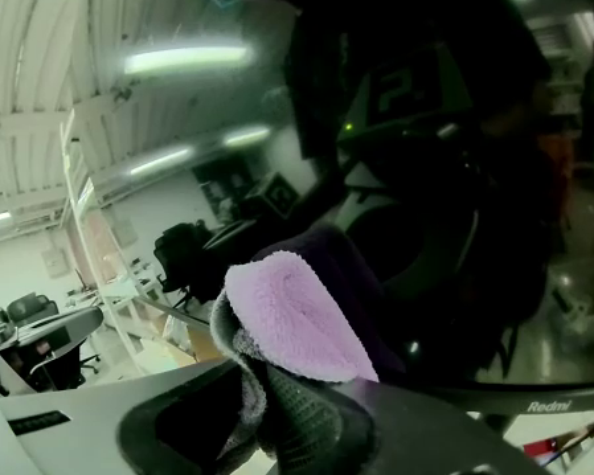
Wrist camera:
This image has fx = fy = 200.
### Please report the distance between the lens and the cloth at pixel [295, 311].
8.7 centimetres

### Which is closer to the camera if you compare the spot at [196, 389] and the spot at [74, 320]?
the spot at [196, 389]

### How far into the scene is the spot at [97, 365], counting from the camera?
148.2 centimetres

### So how far away from us is the spot at [225, 363] in this picture?
8.3 centimetres

### What's the depth of the spot at [359, 373] in this frame?
8.0 centimetres

### Report the depth value at the spot at [273, 368].
8.1 centimetres

### Would you say the spot at [289, 413] sits under 3 centimetres away from the camera?
no

### Estimate the true distance between the spot at [97, 365] and the cloth at pixel [295, 311].
336.3 centimetres

